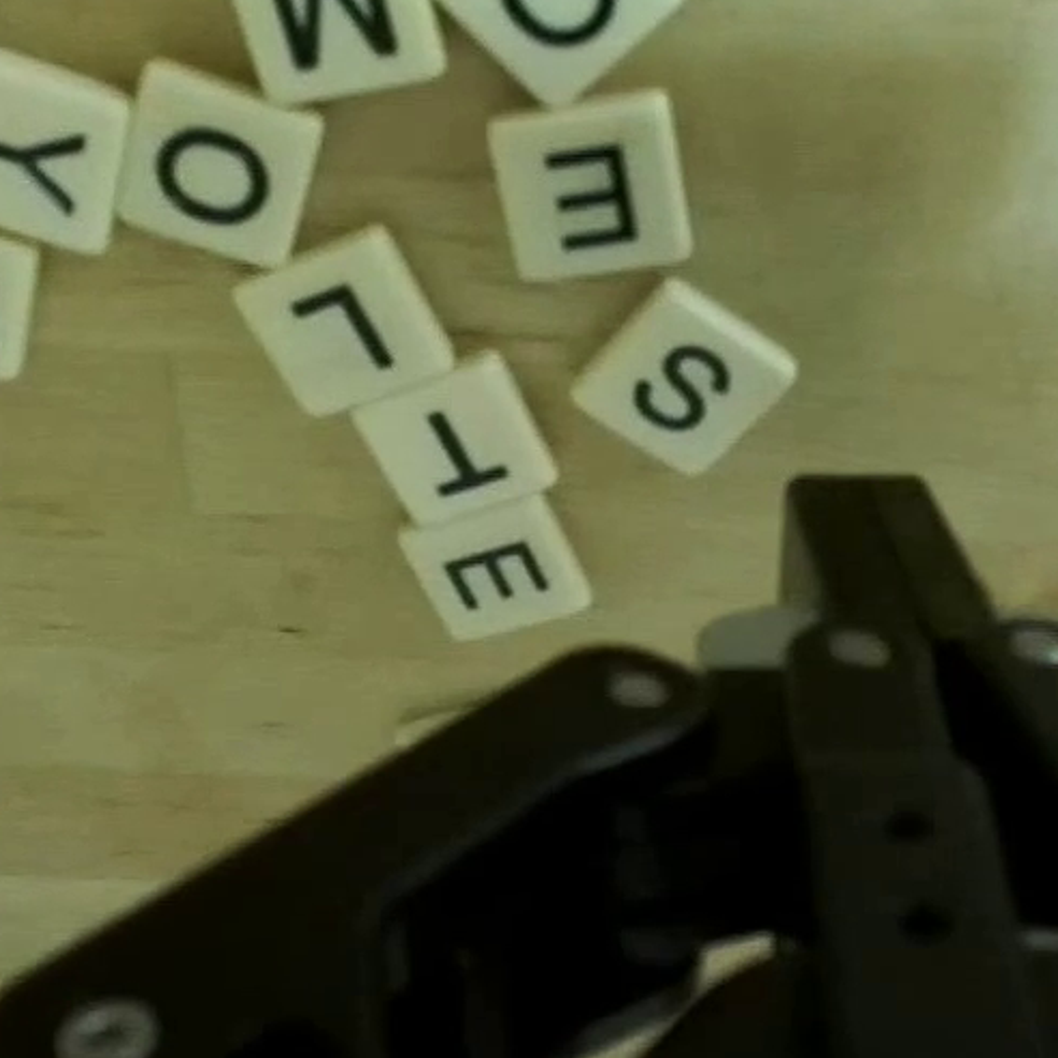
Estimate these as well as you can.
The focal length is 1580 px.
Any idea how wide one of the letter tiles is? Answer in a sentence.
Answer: I'd estimate 1.9 centimeters.
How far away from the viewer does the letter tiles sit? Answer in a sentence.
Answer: That's 16.4 centimeters.
